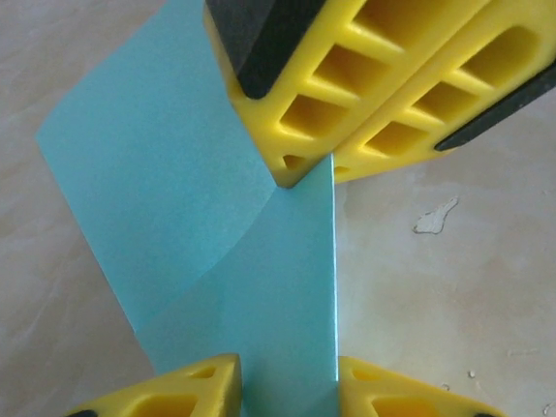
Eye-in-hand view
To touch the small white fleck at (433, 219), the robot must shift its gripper 5 cm to the right, 3 cm up and 4 cm forward.
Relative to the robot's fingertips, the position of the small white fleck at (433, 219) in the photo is higher.
